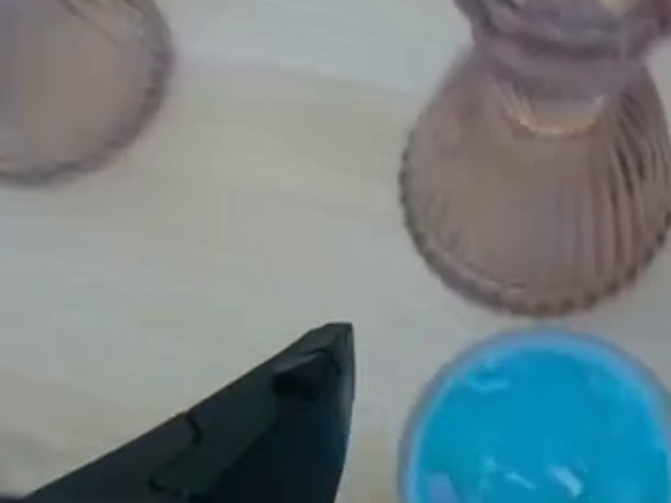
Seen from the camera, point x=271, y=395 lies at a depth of 8.3 cm.
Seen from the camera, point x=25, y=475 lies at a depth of 18.1 cm.
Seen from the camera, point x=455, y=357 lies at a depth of 16.9 cm.
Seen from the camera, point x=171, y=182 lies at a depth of 19.7 cm.
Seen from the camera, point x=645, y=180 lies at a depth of 14.5 cm.
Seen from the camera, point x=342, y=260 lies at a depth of 18.2 cm.
